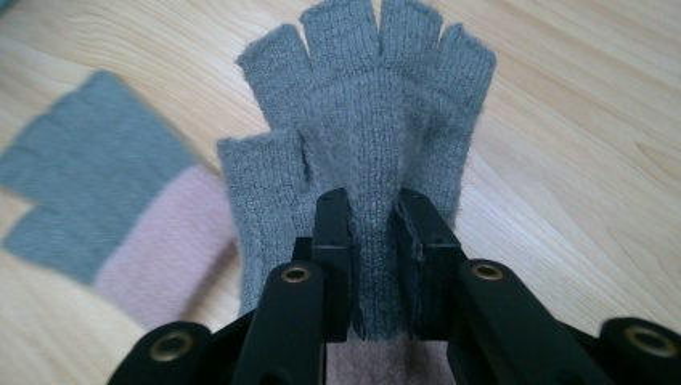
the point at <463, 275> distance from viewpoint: 2.7 in
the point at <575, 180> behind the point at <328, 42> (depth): 3.3 in
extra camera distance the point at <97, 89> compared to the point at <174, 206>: 1.3 in
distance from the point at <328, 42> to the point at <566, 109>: 6.8 in
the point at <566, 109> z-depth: 8.4 in
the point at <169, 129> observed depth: 8.2 in
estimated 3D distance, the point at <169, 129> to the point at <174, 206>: 2.1 in
